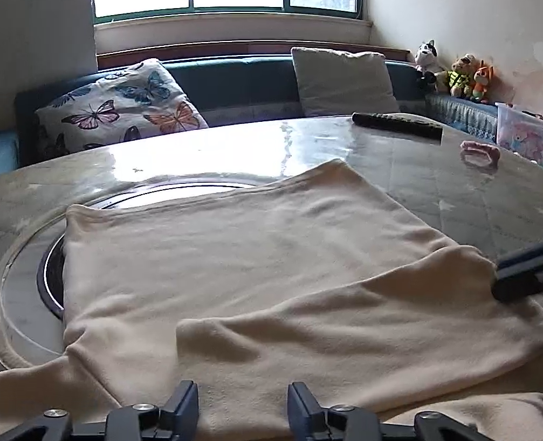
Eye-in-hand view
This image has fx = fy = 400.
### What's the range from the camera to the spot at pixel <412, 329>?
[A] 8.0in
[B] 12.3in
[A]

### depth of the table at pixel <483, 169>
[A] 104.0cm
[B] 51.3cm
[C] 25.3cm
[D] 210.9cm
[B]

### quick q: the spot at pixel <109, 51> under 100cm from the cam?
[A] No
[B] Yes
[A]

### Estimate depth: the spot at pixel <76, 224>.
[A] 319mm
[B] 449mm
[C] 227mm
[A]

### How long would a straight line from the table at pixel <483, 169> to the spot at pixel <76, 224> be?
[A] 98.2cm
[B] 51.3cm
[B]

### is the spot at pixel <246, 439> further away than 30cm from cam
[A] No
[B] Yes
[A]

